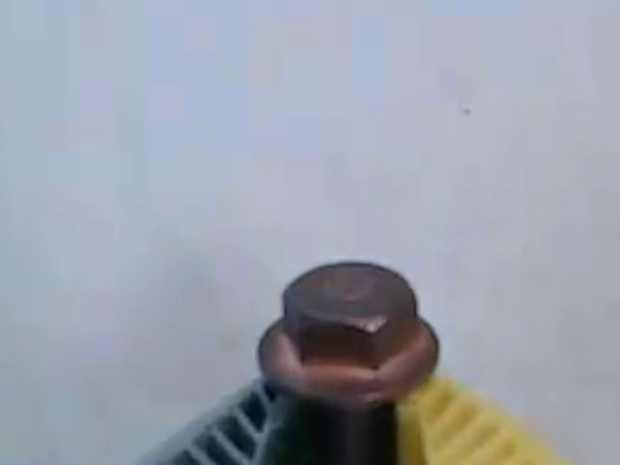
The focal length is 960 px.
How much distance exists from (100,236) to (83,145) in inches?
0.93

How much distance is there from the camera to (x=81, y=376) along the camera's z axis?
0.633 ft

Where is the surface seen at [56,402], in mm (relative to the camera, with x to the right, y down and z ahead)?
(-49, 33, 192)

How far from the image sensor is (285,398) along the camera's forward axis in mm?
117

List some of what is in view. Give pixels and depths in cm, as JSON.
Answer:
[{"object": "copper bolt", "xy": [349, 330], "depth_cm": 11.3}]

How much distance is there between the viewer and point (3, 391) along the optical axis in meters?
0.196

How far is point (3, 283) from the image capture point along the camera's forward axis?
0.207 meters

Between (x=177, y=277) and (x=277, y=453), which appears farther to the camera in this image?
(x=177, y=277)

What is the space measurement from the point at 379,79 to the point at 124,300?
0.231 ft

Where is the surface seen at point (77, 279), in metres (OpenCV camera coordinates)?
(-0.048, 0.010, 0.203)

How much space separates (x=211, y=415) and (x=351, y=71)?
4.34 inches

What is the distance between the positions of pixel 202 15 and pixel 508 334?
10.4cm

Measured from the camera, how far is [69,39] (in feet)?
0.757

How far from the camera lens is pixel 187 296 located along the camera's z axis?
19.5cm

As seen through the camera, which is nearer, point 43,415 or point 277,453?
point 277,453

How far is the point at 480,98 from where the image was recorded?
0.197m

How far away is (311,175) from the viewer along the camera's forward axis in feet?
0.654
